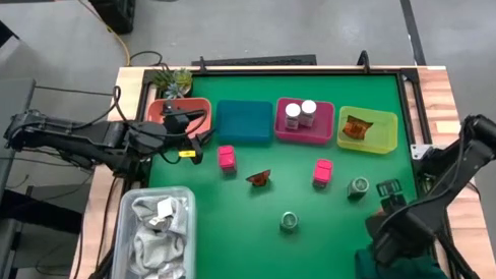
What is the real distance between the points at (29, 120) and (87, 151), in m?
0.17
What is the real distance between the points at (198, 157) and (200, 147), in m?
0.03
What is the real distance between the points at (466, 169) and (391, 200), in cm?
21.8
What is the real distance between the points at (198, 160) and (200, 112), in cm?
14.1
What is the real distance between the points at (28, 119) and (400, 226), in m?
0.83
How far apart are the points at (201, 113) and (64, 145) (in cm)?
35.5
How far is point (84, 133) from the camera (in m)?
0.73
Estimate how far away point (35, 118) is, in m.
0.73
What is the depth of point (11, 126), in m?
0.77
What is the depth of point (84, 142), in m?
0.75
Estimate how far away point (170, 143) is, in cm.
79.0
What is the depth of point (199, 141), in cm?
81.0
